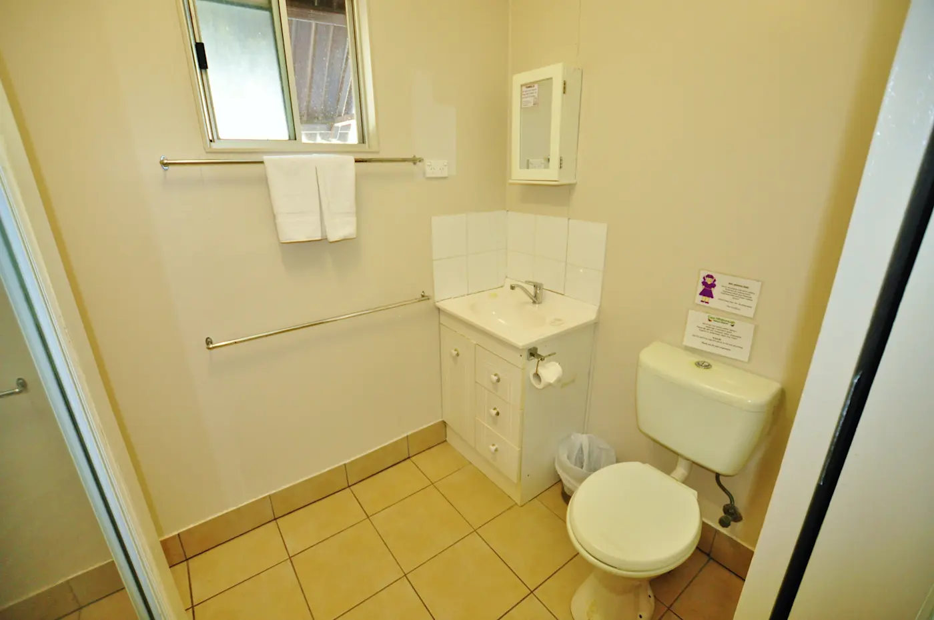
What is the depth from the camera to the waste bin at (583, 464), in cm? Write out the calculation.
Edges: (562, 491), (614, 450)
Real size parallel to the image plane: about 31.1 cm
Size in the image = sqrt((614 - 562)^2 + (491 - 450)^2) = 66 px
Focal length: about 400 px
Distance = focal length * real size / size in the image = 400 * 31.1 / 66 = 188.5 cm
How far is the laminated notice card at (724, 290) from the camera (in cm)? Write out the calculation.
Edges: (697, 286), (758, 300)
Real size parallel to the image plane: about 21.2 cm
Size in the image = sqrt((758 - 697)^2 + (300 - 286)^2) = 63 px
Distance = focal length * real size / size in the image = 400 * 21.2 / 63 = 134.6 cm
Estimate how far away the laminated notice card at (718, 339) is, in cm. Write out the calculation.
Edges: (685, 328), (752, 344)
Real size parallel to the image plane: about 24.0 cm
Size in the image = sqrt((752 - 685)^2 + (344 - 328)^2) = 69 px
Distance = focal length * real size / size in the image = 400 * 24.0 / 69 = 139.1 cm
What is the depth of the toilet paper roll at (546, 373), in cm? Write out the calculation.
Edges: (530, 375), (562, 375)
Real size parallel to the image plane: about 12.4 cm
Size in the image = 562 - 530 = 32 px
Distance = focal length * real size / size in the image = 400 * 12.4 / 32 = 155.0 cm
